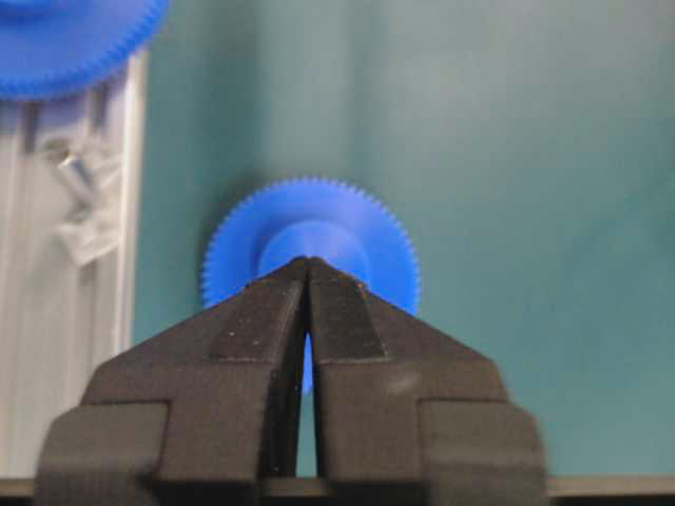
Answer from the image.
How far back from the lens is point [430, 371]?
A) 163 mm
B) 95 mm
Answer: B
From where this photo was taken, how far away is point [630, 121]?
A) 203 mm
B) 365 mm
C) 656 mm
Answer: B
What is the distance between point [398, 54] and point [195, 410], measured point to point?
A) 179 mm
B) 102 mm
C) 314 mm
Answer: C
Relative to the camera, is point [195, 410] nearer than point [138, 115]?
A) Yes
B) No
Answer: A
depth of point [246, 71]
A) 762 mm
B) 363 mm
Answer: B
